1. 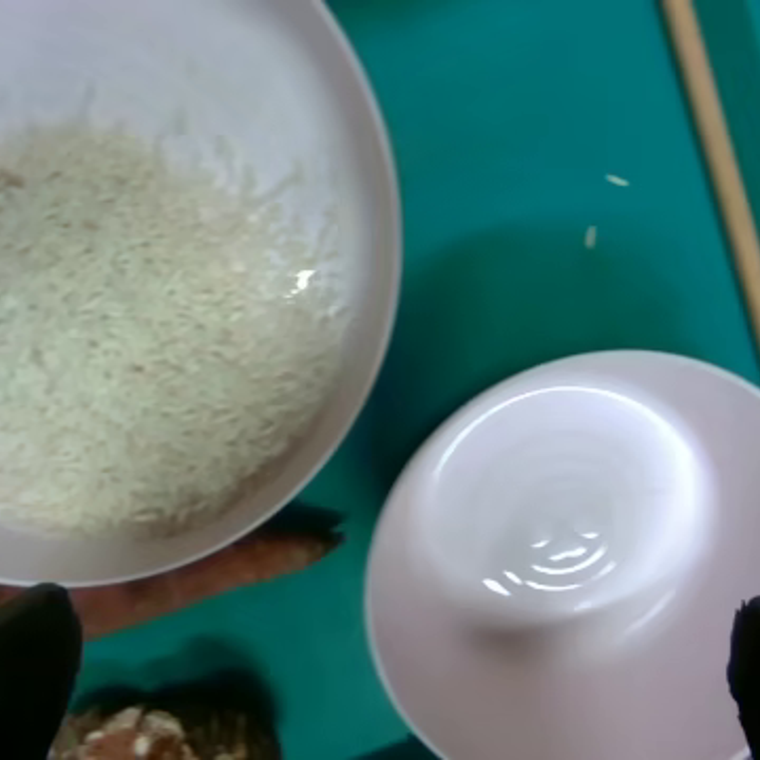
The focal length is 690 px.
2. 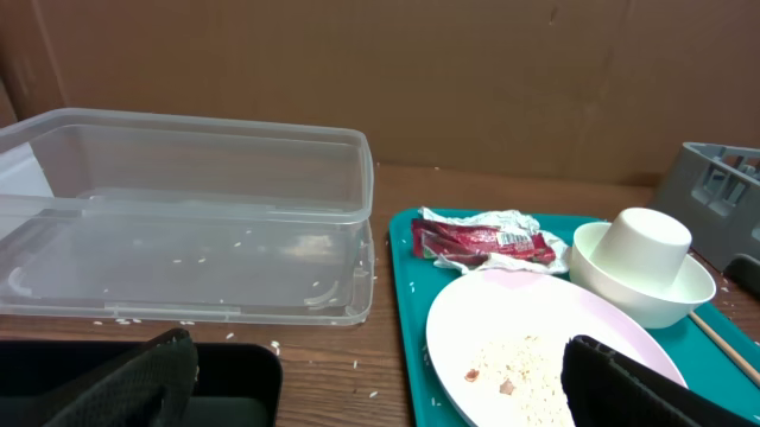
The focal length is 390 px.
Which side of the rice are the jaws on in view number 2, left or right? left
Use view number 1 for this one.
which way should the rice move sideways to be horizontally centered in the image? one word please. right
